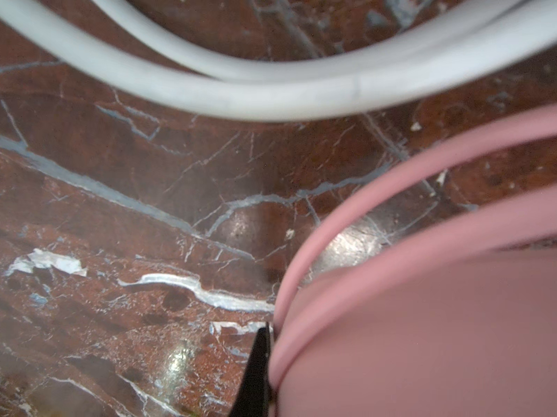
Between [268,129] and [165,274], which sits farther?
[165,274]

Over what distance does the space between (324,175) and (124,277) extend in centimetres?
11.4

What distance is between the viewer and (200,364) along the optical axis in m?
0.15

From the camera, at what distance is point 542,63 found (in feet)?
0.23

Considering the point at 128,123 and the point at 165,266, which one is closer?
the point at 128,123

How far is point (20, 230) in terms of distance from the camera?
0.382ft

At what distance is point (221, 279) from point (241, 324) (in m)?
0.03

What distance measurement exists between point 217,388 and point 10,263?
0.14 meters

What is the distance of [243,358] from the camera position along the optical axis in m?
0.14

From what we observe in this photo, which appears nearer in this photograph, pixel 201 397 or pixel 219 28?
pixel 219 28

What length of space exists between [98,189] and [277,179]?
8.0 centimetres

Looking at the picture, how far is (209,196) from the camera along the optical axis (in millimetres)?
98

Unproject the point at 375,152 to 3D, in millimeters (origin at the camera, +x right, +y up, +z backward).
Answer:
(34, 19, -84)

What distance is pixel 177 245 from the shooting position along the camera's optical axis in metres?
0.11

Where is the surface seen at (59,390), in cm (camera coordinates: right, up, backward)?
(-17.2, -13.4, -18.0)

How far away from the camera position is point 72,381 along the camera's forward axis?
0.17 m

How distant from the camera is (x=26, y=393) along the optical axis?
0.621ft
